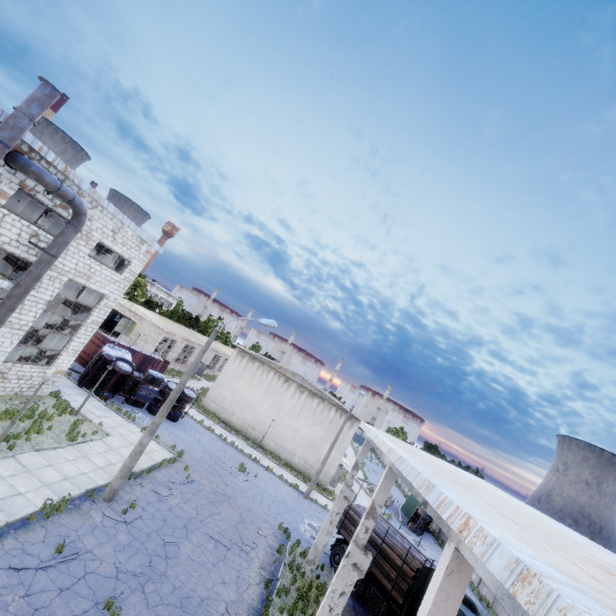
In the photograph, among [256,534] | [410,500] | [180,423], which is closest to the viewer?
[256,534]

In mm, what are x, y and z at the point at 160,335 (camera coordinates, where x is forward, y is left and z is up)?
(38812, 18618, -3457)

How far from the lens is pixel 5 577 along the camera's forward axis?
27.8 feet

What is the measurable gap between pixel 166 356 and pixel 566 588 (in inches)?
1795

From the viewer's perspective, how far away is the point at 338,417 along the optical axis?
110 feet

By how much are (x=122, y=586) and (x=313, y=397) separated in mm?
25110

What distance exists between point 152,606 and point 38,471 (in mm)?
7292

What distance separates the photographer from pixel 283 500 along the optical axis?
23.7 metres

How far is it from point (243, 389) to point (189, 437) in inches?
409

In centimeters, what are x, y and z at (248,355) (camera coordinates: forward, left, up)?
(3609, 694, -558)

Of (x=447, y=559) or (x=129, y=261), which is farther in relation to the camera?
(x=129, y=261)

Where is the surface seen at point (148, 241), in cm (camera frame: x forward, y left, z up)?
(1966, 1017, 427)

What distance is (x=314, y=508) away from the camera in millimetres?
25703

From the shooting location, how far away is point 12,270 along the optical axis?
2102 centimetres

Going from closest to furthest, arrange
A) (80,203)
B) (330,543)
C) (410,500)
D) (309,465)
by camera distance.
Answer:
(80,203), (330,543), (309,465), (410,500)

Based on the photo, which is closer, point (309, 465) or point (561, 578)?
point (561, 578)

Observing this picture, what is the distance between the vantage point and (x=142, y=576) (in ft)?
35.7

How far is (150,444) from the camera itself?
20.3 meters

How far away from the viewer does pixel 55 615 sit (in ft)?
27.2

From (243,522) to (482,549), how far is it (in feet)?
59.3

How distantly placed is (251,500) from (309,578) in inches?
250

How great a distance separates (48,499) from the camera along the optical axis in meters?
11.1

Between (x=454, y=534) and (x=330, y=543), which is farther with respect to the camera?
(x=330, y=543)
